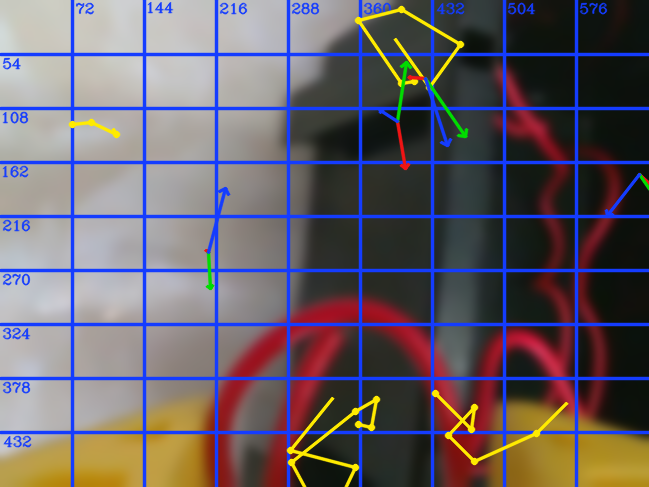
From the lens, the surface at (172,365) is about 168 millimetres away.
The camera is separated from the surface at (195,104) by 171 millimetres.
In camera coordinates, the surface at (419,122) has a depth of 126 millimetres.
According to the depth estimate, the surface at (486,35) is 112 millimetres from the camera.
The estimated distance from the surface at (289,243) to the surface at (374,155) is 45 millimetres.
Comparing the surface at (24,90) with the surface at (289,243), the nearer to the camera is the surface at (24,90).
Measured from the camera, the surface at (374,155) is 145 millimetres away.
